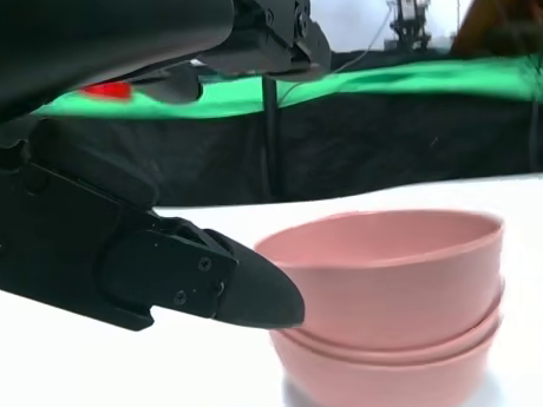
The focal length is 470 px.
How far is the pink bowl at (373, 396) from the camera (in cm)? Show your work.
Physical size: about 8.0 cm
Edge pixels: (294, 384), (483, 375)
Size in the image = sqrt((483 - 294)^2 + (384 - 375)^2) = 189 px
Distance = focal length * physical size / size in the image = 470 * 8.0 / 189 = 19.9 cm
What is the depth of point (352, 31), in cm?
192.9
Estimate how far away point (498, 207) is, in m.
0.496
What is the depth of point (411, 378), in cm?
17.8
